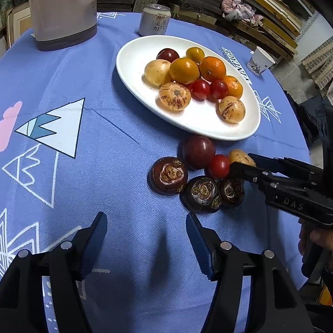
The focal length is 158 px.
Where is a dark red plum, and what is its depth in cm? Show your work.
Pixel: (198, 151)
Edge pixels: (186, 139), (209, 163)
Apparent span = sqrt((209 - 186)^2 + (163 - 139)^2) = 33 px
Actual span ≈ 3.7 cm
Distance from the camera = focal length * actual span / apparent span = 158 * 3.7 / 33 = 17.7 cm
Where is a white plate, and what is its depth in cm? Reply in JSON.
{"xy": [135, 76], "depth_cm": 20.4}
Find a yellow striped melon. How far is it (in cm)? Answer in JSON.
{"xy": [239, 158], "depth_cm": 17.5}
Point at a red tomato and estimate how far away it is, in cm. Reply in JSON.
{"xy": [219, 165], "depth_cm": 17.1}
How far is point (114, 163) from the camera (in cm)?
17.5
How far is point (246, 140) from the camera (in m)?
0.226
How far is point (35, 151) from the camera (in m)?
0.160
